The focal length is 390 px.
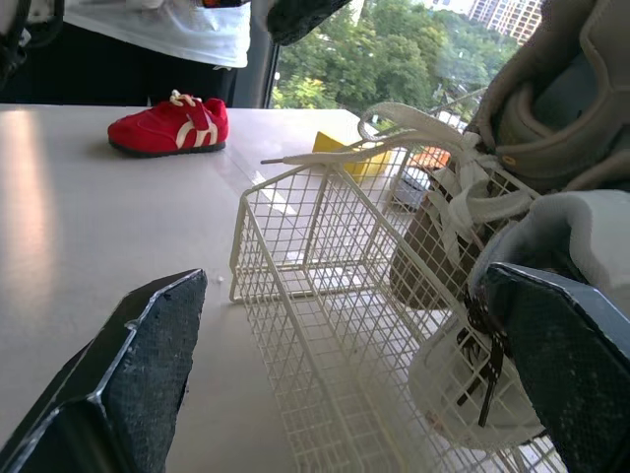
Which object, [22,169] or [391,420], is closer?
[391,420]

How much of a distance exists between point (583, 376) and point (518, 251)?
0.332 ft

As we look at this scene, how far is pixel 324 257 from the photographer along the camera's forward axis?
1.146ft

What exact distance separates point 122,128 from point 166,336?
48.3 cm

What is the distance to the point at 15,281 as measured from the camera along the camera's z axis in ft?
0.982

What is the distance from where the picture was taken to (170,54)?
72.1 cm

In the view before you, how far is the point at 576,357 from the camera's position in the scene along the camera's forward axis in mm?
68

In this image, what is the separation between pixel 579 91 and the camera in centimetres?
19.1

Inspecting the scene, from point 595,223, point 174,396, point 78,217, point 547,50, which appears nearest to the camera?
point 174,396

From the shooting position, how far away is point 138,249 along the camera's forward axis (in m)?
0.359

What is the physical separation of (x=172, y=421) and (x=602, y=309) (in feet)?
0.280

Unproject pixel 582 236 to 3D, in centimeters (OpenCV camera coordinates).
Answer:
(8.9, -0.1, 12.8)

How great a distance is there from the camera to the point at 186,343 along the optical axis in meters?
0.089

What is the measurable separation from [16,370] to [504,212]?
0.311 metres

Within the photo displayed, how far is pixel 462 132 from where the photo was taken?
23.9 centimetres

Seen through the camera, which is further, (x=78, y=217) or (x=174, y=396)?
(x=78, y=217)

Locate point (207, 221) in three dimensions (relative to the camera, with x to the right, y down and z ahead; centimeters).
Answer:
(-11.9, -1.9, 41.9)

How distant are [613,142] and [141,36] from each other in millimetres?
748

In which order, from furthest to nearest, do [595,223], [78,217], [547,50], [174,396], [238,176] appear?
[238,176] → [78,217] → [547,50] → [595,223] → [174,396]

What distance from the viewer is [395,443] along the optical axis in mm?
263

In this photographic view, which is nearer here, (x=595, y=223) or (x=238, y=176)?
(x=595, y=223)

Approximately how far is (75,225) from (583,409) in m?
0.410

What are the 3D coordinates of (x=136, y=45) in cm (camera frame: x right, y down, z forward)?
(-34.0, -36.4, 71.9)
